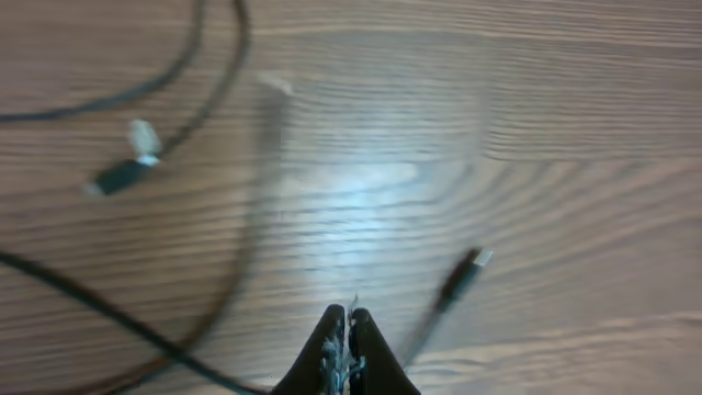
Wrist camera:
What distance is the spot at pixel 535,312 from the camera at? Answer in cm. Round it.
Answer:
I'd say 25 centimetres.
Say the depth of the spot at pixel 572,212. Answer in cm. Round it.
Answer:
Somewhere near 26 centimetres.
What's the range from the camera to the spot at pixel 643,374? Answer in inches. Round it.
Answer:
Depth: 11 inches.
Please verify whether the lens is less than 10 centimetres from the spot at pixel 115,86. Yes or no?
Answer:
No.
